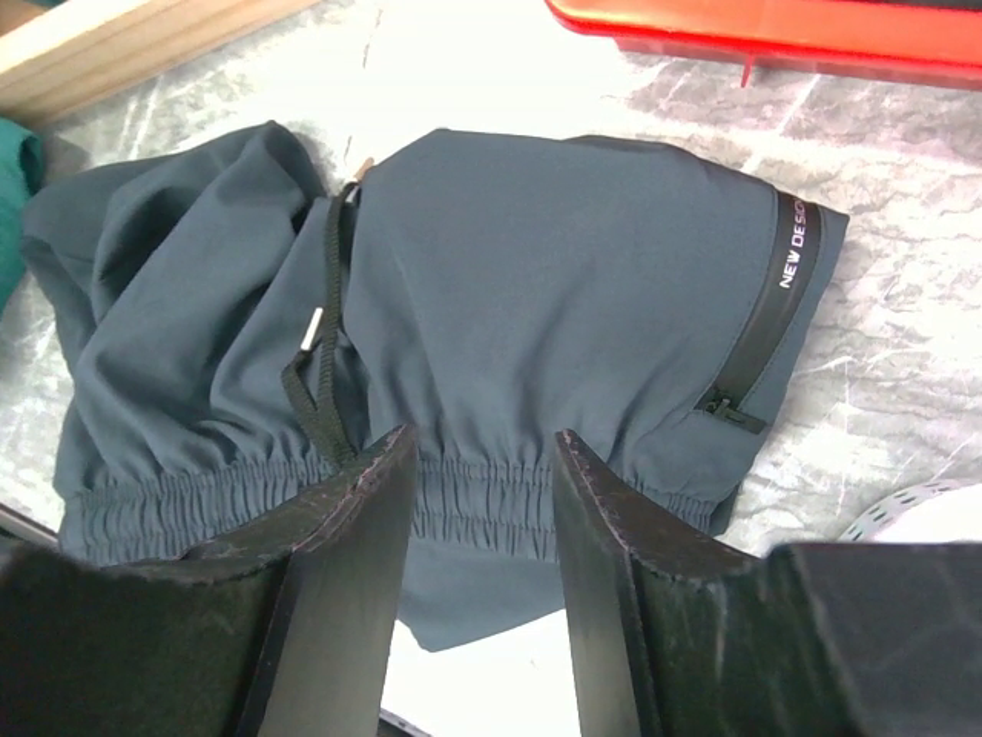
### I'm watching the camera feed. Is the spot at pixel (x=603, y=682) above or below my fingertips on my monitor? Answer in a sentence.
In the picture, the spot at pixel (x=603, y=682) is below the fingertips.

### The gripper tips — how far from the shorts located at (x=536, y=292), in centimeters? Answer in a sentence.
The straight-line distance between the gripper tips and the shorts located at (x=536, y=292) is 8.9 cm.

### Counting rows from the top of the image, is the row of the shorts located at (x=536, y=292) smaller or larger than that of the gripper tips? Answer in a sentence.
The row number is smaller for the shorts located at (x=536, y=292).

